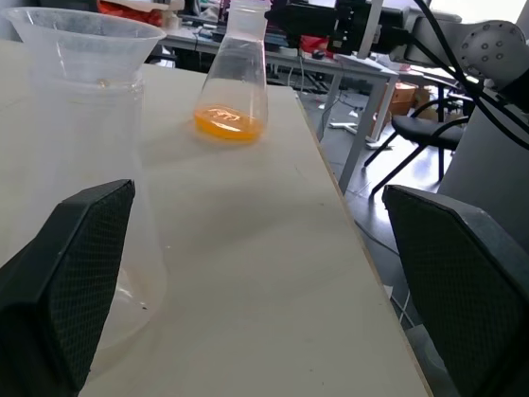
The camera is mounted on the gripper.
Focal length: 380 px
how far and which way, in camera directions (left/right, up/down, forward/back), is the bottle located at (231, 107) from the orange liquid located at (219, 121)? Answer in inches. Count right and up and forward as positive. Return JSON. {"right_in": 0.6, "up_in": 0.6, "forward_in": -0.5}
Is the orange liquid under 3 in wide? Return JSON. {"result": true}
